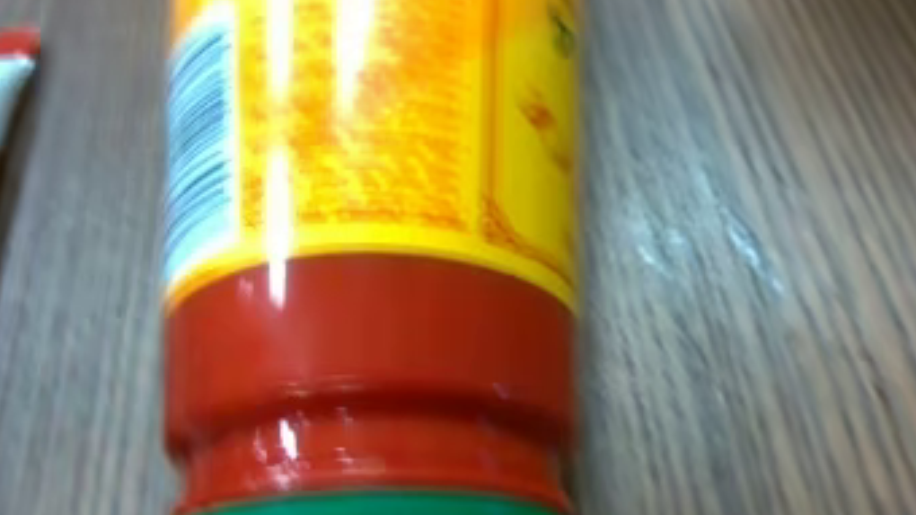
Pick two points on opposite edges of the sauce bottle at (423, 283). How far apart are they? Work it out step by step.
Actual size ≈ 4.2 cm
Edge pixels: (165, 280), (574, 286)
Size in the image = √((574 - 165)² + (286 - 280)²) = 409 px
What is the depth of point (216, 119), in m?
0.091
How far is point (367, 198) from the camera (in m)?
0.084
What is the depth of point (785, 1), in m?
0.160
